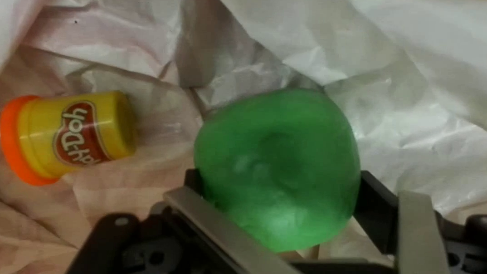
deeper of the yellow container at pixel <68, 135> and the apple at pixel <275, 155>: The yellow container
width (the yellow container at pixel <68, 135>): 4.1 cm
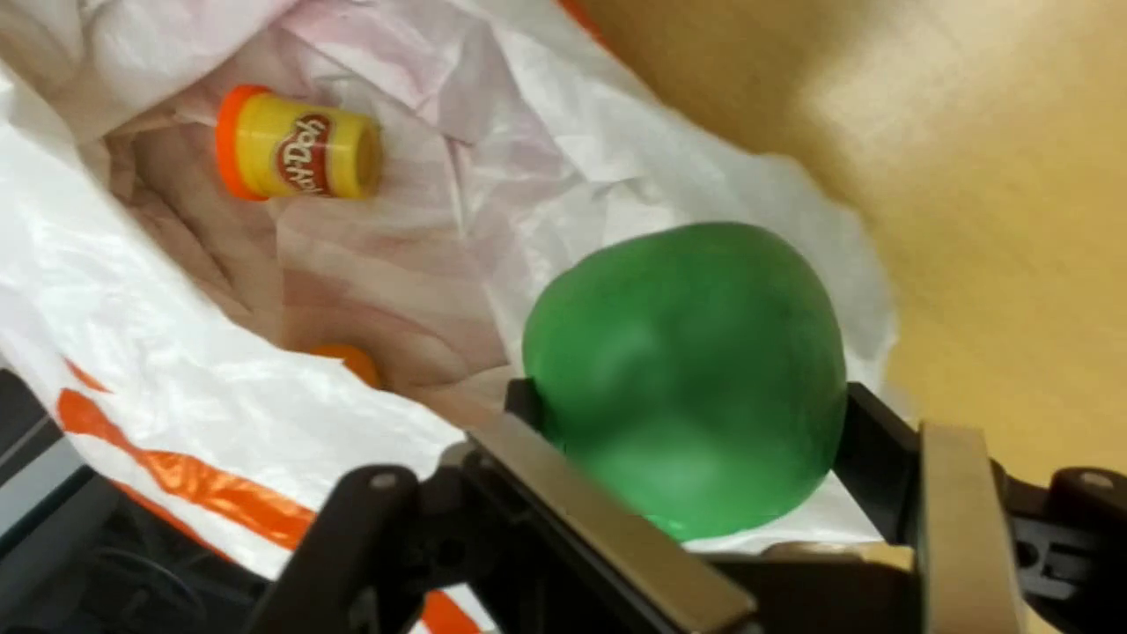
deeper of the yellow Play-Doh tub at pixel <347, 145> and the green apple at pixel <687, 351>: The yellow Play-Doh tub
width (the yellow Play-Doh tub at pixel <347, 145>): 4.0 cm
